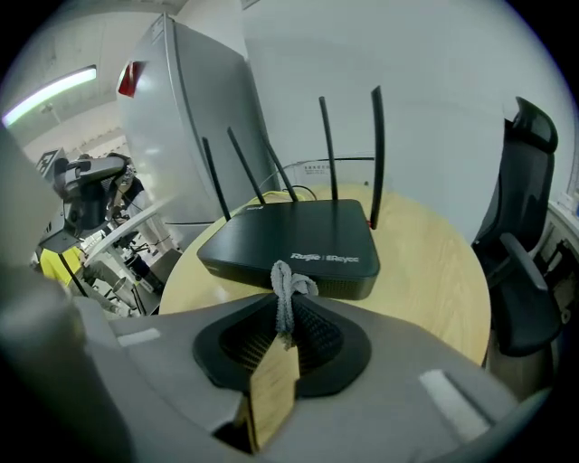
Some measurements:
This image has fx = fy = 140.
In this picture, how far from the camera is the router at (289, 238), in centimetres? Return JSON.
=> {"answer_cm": 16.7}
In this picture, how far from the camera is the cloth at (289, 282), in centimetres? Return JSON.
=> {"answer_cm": 10.6}
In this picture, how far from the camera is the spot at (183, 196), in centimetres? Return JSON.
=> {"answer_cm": 41.4}
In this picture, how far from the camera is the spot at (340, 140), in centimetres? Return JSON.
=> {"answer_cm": 38.3}
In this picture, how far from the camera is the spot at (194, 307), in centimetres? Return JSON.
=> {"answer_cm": 14.6}
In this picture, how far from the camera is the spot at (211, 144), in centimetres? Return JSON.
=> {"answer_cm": 37.6}
